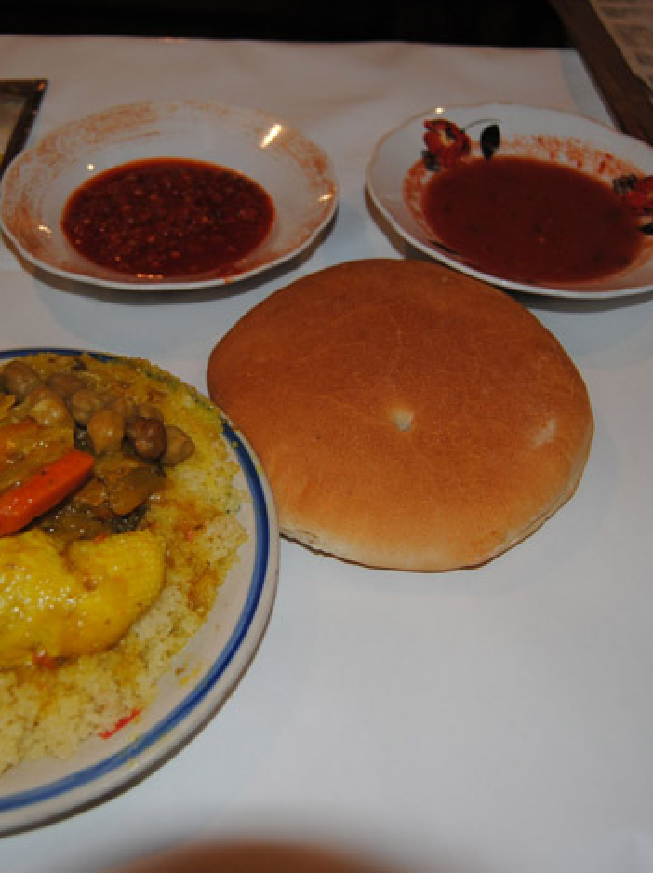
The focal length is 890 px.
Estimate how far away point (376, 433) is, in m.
0.357
